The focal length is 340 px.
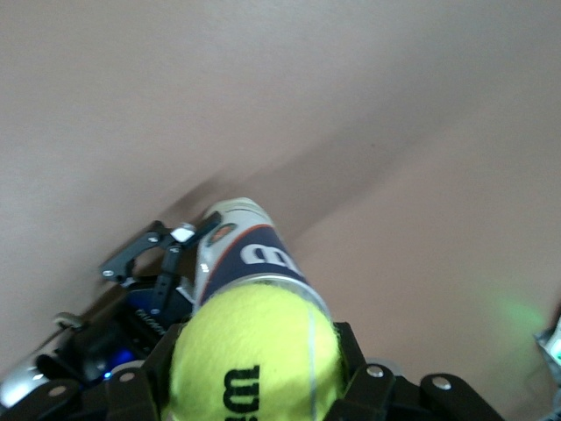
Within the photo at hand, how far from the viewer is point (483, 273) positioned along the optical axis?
47.1 centimetres

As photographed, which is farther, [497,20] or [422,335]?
[422,335]

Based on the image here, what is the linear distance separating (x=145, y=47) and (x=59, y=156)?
130 millimetres

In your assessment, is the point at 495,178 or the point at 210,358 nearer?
the point at 210,358

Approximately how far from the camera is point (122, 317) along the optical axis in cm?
29.3

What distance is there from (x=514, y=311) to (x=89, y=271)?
585 mm

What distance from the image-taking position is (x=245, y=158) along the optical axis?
35.4cm

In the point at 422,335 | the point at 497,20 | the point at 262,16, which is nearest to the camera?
the point at 262,16

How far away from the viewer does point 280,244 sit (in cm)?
22.7

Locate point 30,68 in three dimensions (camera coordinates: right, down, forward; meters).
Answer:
(-0.219, -0.124, 0.292)

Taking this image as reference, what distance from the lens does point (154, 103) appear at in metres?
0.32

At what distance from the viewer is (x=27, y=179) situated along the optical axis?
1.046 ft

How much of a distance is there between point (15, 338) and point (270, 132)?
356mm

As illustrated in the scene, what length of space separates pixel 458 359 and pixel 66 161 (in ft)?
1.92

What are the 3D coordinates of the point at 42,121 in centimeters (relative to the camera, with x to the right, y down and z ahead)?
(-21.9, -8.2, 30.6)

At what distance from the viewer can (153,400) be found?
0.10m

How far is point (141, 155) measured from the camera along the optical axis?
1.091 feet

